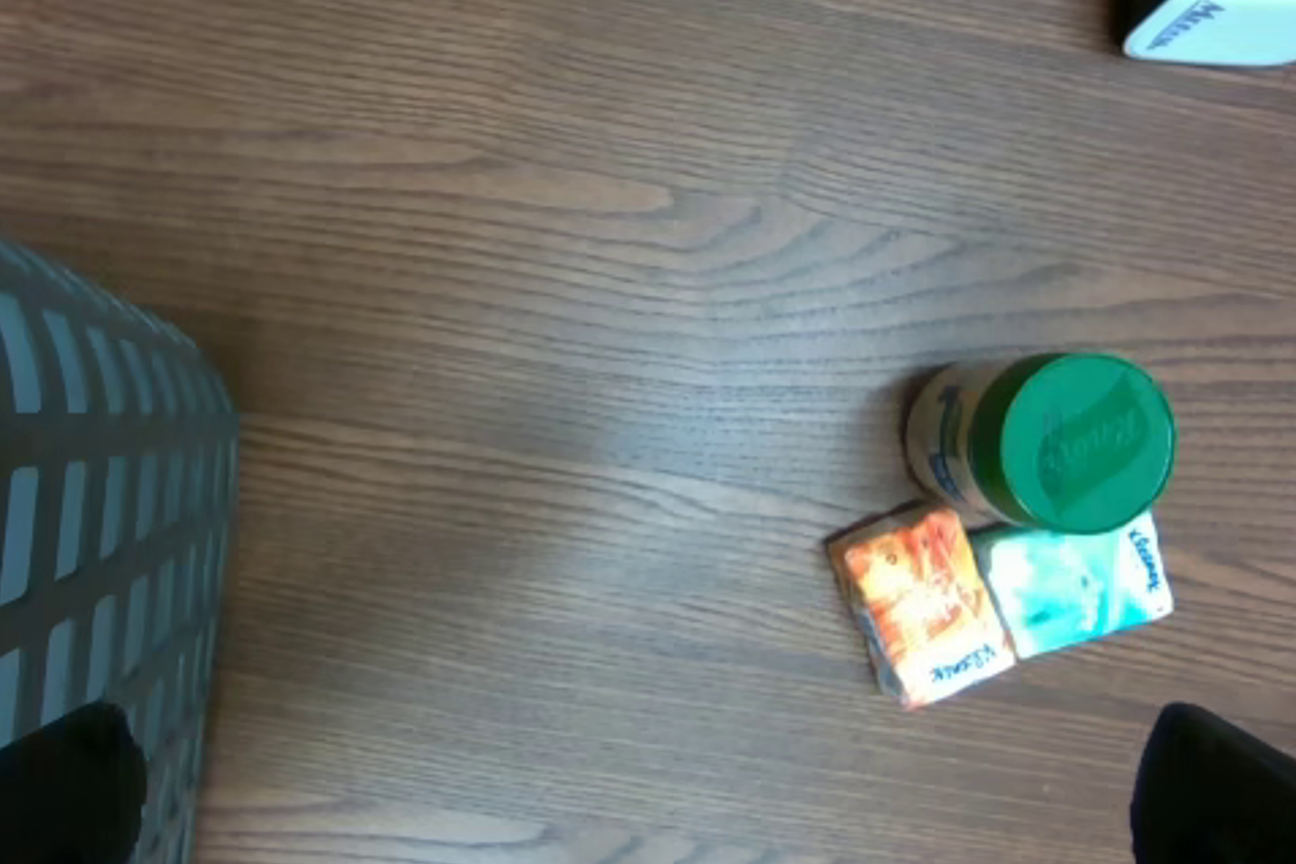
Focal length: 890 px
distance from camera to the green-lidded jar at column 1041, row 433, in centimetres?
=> roughly 30.9 centimetres
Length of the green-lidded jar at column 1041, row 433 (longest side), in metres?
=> roughly 0.098 metres
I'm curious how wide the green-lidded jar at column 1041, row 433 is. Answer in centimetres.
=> roughly 6.1 centimetres
